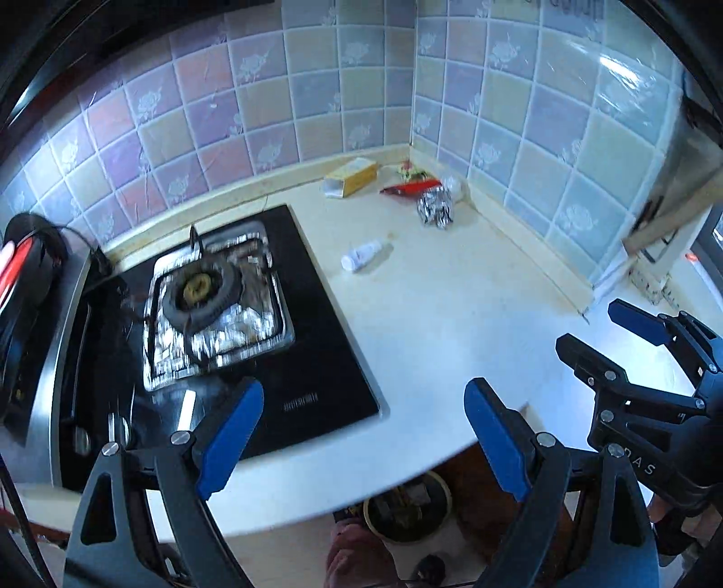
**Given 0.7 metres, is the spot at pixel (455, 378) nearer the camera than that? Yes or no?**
yes

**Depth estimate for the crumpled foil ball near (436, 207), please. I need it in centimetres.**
The camera is 41.1 centimetres from the crumpled foil ball near (436, 207).

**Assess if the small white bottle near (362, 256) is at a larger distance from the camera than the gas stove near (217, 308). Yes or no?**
yes

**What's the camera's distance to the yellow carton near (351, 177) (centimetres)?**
Looks like 47.3 centimetres.

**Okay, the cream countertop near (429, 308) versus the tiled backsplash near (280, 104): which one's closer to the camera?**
Should be the cream countertop.

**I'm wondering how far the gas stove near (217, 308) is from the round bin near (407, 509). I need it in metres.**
About 0.800 metres.

